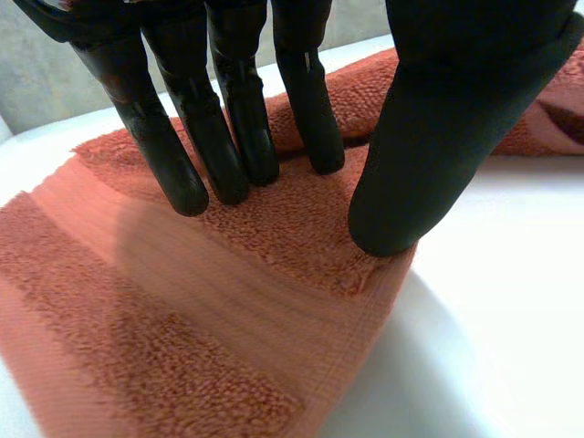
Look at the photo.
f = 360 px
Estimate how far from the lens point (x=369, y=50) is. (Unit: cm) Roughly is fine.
Approx. 60 cm.

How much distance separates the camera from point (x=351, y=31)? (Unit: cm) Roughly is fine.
Approx. 65 cm.

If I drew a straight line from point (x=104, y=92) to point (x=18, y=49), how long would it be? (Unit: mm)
Approx. 127 mm.

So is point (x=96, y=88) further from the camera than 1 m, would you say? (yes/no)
No.

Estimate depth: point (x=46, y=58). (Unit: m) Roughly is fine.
Approx. 0.57 m.

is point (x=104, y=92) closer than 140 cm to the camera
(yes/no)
Yes.

